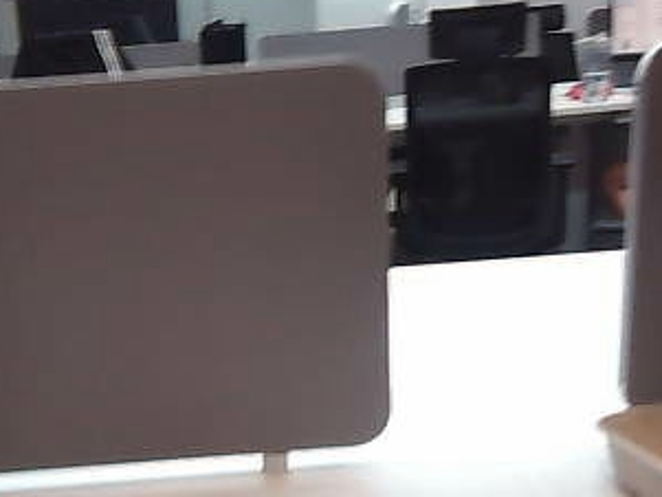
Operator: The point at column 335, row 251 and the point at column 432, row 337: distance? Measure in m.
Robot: roughly 0.466 m
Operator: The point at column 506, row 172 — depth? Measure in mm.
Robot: It's about 3278 mm away.
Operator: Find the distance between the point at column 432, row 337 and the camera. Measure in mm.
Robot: Somewhere near 1249 mm.
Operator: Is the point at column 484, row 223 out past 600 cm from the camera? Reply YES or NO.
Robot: NO
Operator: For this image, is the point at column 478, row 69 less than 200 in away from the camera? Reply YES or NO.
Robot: YES
